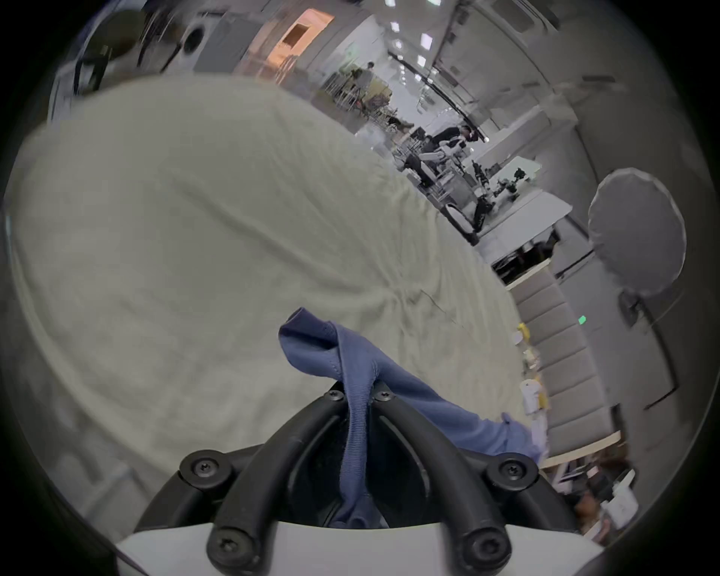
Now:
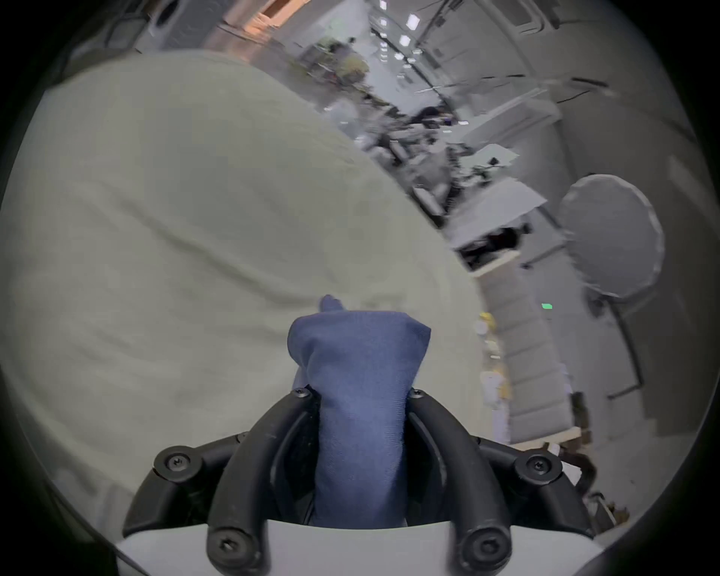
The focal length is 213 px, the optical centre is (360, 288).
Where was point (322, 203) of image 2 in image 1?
[362, 210]
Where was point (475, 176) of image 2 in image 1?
[503, 191]
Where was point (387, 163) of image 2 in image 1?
[417, 183]
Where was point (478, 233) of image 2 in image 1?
[510, 249]
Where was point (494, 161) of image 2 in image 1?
[520, 173]
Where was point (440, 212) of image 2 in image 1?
[472, 229]
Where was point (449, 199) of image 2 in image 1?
[480, 216]
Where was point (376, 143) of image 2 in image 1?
[405, 165]
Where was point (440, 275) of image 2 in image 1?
[476, 284]
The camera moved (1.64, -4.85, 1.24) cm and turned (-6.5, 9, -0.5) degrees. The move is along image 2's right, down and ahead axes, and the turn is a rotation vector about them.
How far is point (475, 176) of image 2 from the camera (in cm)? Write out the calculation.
Match in image 1: (503, 191)
Lens distortion: too large to triangulate
Estimated depth ≈ 232.6 cm
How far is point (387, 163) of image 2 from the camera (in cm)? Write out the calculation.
Match in image 1: (417, 183)
Lens distortion: too large to triangulate
Estimated depth ≈ 299.3 cm
